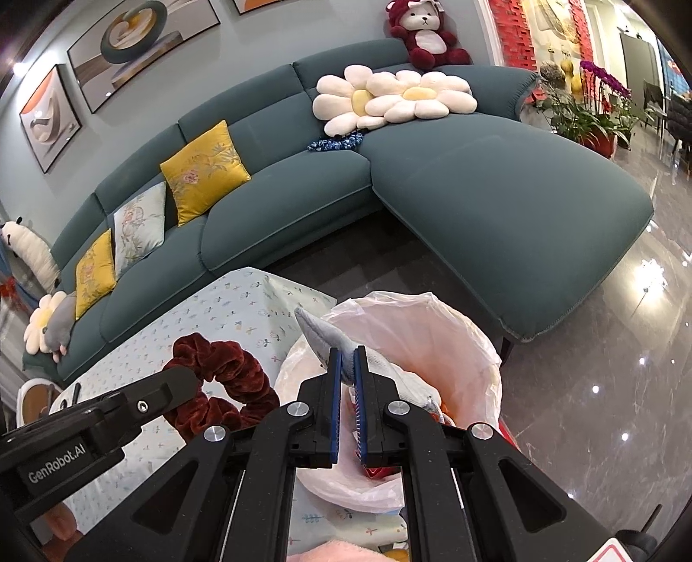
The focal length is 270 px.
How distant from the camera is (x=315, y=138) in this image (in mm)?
1204

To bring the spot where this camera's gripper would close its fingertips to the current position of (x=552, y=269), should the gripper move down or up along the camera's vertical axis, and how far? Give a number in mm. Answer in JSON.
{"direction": "up", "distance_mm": 74}

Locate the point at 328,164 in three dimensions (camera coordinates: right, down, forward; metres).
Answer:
(-0.070, -0.472, 0.924)

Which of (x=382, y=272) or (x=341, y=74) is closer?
(x=382, y=272)

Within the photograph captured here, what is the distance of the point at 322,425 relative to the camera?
2.87 inches

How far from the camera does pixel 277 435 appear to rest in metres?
0.07

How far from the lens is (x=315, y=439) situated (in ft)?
0.23

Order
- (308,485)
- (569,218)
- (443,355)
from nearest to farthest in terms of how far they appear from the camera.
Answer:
(308,485) → (443,355) → (569,218)

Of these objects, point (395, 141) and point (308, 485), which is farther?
point (395, 141)

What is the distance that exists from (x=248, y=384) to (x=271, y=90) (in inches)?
60.91

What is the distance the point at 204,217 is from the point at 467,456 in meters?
1.31

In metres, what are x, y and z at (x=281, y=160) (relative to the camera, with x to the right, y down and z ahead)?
(-0.330, -0.649, 1.199)

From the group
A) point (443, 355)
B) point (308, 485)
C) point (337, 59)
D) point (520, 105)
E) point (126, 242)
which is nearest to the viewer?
point (308, 485)

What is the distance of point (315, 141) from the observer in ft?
3.95

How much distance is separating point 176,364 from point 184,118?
159.1 cm

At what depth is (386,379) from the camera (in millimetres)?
100

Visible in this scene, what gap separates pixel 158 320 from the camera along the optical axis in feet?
1.83

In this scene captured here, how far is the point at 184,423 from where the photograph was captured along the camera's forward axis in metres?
0.11

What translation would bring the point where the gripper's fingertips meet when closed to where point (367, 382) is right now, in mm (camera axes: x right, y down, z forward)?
(6, -2, -33)

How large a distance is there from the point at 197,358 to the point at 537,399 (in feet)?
2.56

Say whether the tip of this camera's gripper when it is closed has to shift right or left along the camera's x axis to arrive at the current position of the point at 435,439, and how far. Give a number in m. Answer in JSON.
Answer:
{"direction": "right", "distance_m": 0.023}

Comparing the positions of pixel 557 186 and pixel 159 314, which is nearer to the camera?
pixel 557 186

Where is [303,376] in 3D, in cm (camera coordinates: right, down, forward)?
(-5.5, 10.8, 32.4)

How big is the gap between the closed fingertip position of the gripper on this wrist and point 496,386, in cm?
18.7

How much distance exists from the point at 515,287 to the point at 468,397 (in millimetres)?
216

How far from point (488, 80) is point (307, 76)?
0.95 meters

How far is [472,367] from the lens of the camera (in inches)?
11.60
